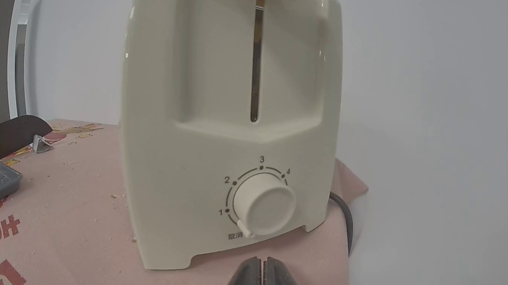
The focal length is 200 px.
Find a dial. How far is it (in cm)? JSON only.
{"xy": [263, 210], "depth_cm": 9.1}
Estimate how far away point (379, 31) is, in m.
0.251
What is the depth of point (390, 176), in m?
0.309
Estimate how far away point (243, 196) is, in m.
0.091
